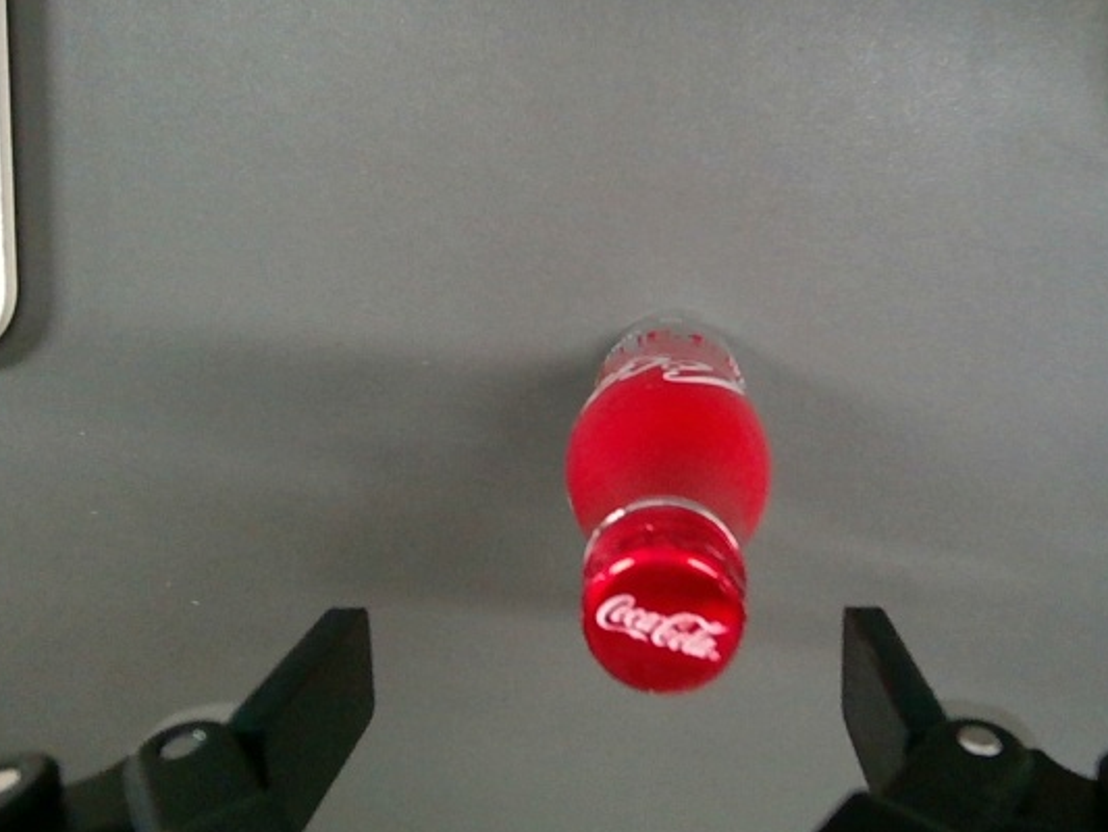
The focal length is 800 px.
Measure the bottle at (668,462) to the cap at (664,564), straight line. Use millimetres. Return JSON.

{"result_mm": 35}

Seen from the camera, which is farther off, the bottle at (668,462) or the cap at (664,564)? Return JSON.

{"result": "bottle"}

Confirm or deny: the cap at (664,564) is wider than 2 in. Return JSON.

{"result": false}

